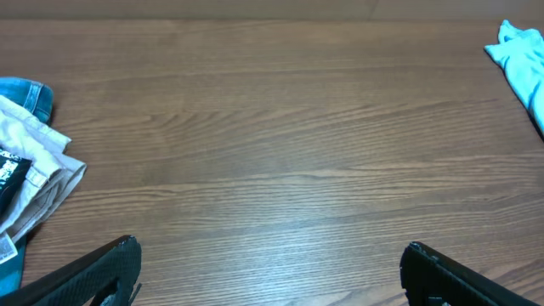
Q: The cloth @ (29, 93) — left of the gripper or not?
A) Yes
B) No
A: A
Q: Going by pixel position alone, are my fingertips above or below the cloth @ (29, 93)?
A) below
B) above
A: A
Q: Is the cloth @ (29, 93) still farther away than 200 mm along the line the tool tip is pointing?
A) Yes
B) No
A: A
